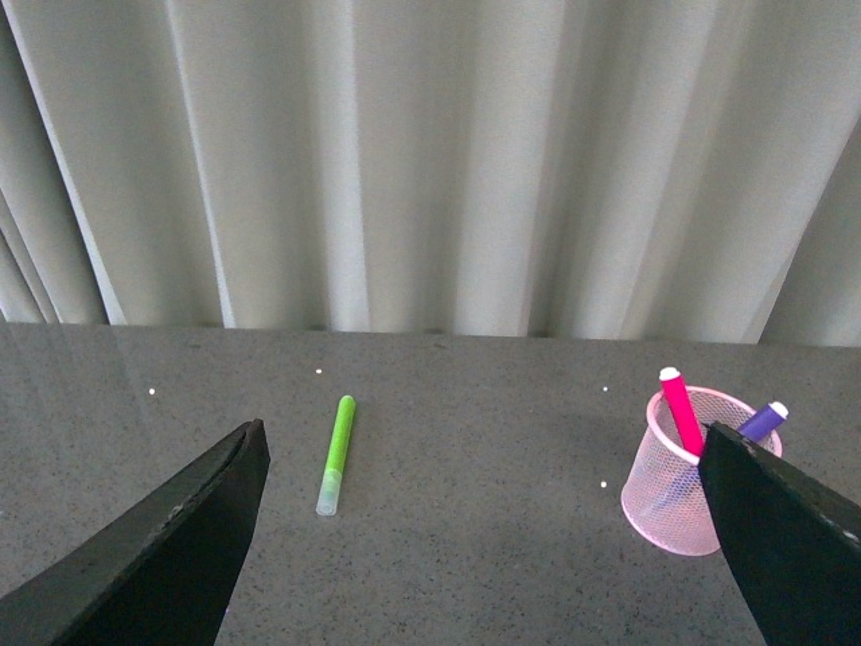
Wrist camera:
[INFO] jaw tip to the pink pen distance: 29.7 cm.
